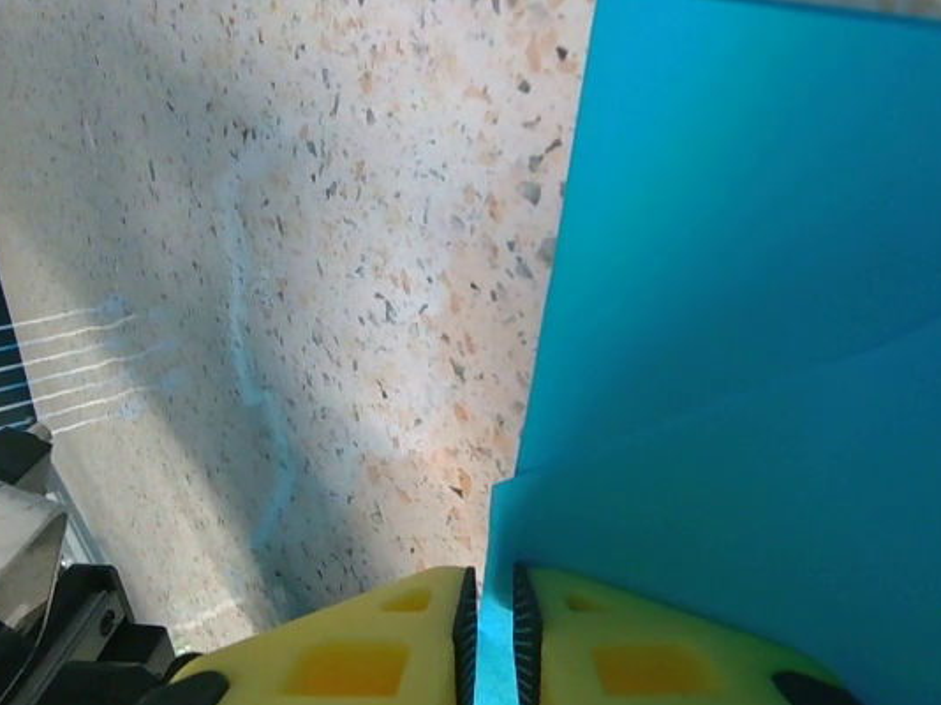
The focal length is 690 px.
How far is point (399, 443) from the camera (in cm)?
11.6
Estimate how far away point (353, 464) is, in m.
0.13
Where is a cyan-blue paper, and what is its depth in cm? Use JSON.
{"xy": [788, 425], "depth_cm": 5.9}
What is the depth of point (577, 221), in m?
0.07
